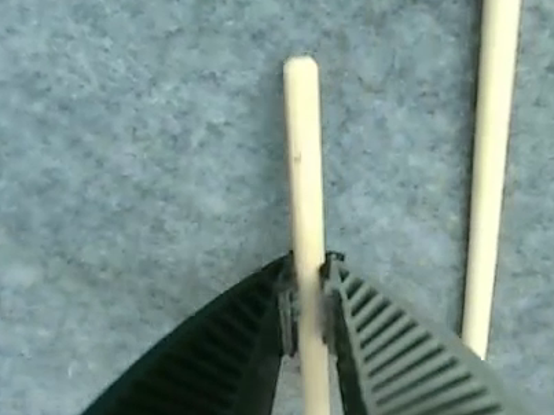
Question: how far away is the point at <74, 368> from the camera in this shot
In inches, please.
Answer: 6.6

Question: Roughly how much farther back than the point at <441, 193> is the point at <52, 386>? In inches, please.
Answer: 2.2

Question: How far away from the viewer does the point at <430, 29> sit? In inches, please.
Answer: 4.0

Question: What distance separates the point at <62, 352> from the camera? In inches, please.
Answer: 6.5

